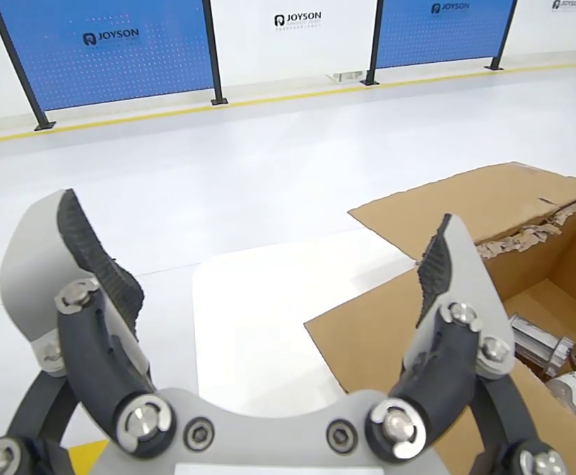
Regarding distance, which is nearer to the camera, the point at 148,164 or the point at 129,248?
the point at 129,248

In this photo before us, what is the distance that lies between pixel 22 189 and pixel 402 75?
3272 mm

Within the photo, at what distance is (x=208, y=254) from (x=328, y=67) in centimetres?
217.4

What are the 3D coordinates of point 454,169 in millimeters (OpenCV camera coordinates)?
(974, -398, 1984)

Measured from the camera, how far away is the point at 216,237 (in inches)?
59.48

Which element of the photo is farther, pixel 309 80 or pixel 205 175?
pixel 309 80

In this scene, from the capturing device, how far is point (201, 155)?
6.794 ft

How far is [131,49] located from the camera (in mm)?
2294

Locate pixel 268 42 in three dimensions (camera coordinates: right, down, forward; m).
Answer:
(-0.146, -1.545, 2.525)

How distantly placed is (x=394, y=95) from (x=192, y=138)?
71.30 inches

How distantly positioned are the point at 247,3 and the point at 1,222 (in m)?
2.15

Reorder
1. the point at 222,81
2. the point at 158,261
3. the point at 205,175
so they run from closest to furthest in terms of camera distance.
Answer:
the point at 158,261
the point at 205,175
the point at 222,81

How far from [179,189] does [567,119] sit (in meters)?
2.91

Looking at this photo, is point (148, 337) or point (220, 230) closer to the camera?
point (148, 337)

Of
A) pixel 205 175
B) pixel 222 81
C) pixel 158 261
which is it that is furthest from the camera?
pixel 222 81

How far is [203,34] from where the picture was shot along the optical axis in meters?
2.37

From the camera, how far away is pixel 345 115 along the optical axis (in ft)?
8.45

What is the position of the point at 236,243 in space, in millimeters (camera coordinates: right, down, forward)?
(-226, 26, 1485)

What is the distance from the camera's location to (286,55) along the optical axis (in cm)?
262.8

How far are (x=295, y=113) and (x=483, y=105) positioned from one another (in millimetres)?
1559

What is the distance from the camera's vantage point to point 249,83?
2696mm

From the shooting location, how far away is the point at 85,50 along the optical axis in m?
2.21

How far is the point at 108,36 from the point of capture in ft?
7.21
